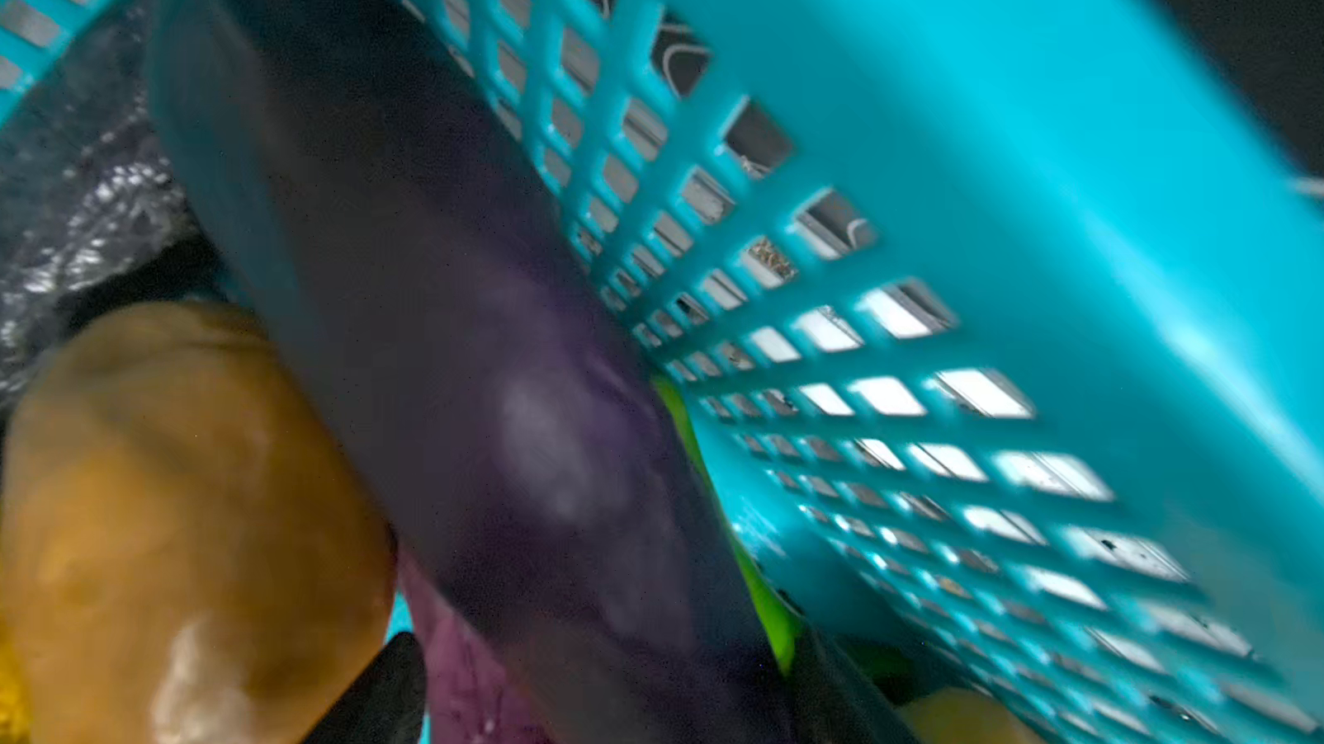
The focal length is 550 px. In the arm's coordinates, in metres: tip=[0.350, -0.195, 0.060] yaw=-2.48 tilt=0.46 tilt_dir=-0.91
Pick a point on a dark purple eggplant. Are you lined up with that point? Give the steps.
Dark purple eggplant: at (368, 198)
Going straight down, the gripper lands at: (603, 662)
Error right in the image ≈ -0.029 m
Error up in the image ≈ 0.068 m
Image right, in the arm's axes = (cos(yaw), sin(yaw)) = (cos(-2.48), sin(-2.48)) = (-0.789, -0.614)
Image up, in the arm's axes = (-sin(yaw), cos(yaw)) = (0.614, -0.789)
Move = error right × image right + error up × image up = -0.029 × (-0.789, -0.614) + 0.068 × (0.614, -0.789) = (0.065, -0.036) m
Goal = tip + move = (0.350, -0.195) + (0.065, -0.036) = (0.415, -0.231) m
Distance to move = √(0.065² + (-0.036)²) = 0.074 m
Lined up (within 0.02 m)? 0.074 ≥ 0.02, so no
